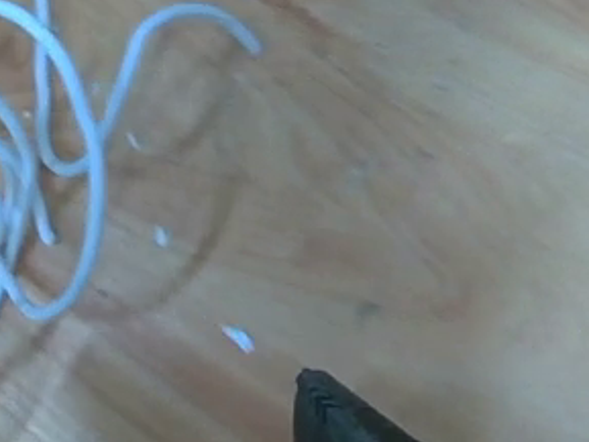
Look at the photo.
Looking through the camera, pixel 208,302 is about 17.8 cm away.
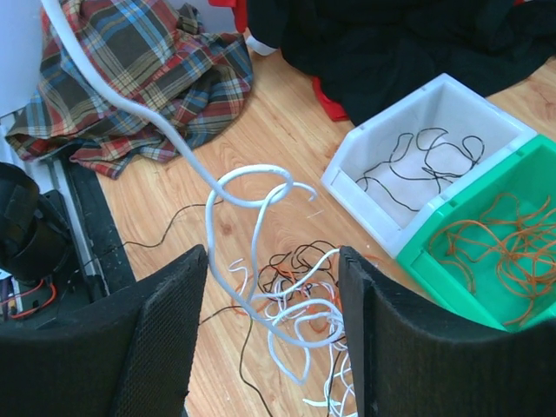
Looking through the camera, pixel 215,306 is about 39.3 cm away.
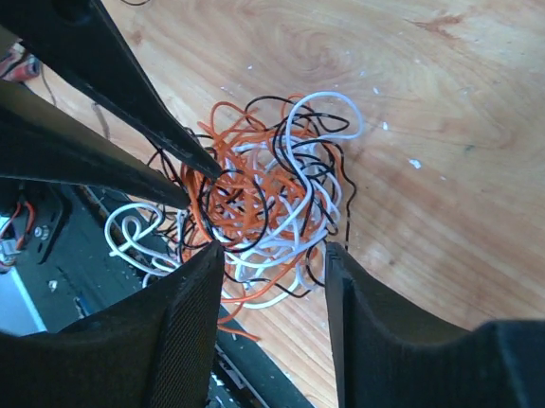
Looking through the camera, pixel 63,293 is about 37.5 cm away.
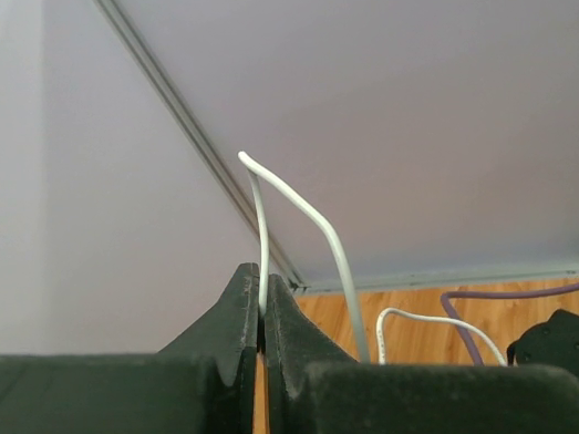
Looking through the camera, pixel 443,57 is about 76.3 cm away.
